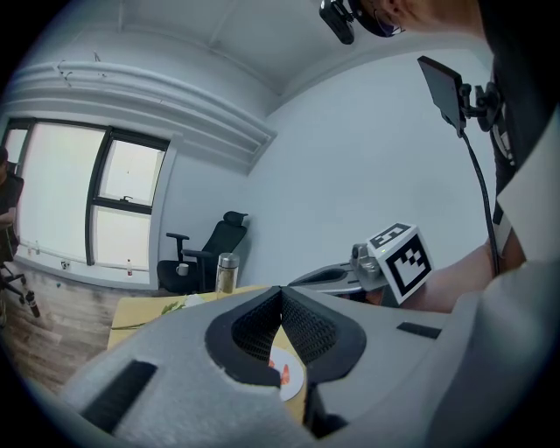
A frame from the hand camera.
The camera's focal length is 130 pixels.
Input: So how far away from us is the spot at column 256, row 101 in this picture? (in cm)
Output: Roughly 148.8 centimetres.
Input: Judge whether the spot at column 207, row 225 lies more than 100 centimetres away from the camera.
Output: yes
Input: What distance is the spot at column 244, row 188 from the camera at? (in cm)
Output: Its depth is about 172.6 centimetres.
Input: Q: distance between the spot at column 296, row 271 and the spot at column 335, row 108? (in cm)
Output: Close to 133.0 centimetres.
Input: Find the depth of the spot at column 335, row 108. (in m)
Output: Maybe 0.820 metres.
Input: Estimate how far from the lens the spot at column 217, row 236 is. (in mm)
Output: Roughly 1418 millimetres from the viewpoint.
